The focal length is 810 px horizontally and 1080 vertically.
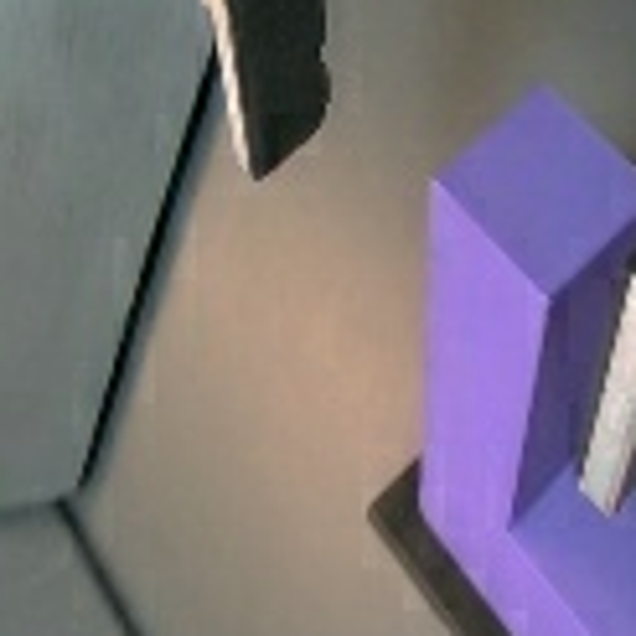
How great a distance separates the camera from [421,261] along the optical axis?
265 mm

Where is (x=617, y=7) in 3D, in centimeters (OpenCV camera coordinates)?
(8.2, -6.4, 22.3)

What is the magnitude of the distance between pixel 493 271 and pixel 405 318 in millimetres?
124

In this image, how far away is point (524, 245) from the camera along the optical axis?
14.2cm

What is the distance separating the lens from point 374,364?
0.911 ft

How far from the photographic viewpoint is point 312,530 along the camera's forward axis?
0.976 feet

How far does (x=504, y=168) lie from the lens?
0.496 ft

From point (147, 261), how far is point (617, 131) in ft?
0.69

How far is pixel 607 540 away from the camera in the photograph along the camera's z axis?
0.599 ft

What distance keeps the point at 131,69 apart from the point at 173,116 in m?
0.02

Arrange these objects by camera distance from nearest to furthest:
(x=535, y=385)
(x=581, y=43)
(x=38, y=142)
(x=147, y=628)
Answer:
(x=535, y=385) → (x=581, y=43) → (x=38, y=142) → (x=147, y=628)

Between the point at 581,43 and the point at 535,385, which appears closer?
the point at 535,385

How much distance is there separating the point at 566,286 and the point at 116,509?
285 mm

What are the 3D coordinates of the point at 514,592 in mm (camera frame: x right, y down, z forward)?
(50, 52, 196)

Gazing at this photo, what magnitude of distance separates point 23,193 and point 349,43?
0.470ft

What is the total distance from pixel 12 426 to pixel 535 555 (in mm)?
267

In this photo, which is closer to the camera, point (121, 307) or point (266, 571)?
point (266, 571)

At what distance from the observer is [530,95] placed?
160mm

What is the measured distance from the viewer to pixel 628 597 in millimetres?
175

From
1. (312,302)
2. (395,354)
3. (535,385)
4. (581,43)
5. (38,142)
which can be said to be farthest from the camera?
(38,142)

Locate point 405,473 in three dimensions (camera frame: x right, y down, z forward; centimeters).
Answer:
(2.6, 3.5, 23.6)

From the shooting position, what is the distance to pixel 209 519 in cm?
33.5

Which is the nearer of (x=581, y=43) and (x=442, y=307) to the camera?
(x=442, y=307)
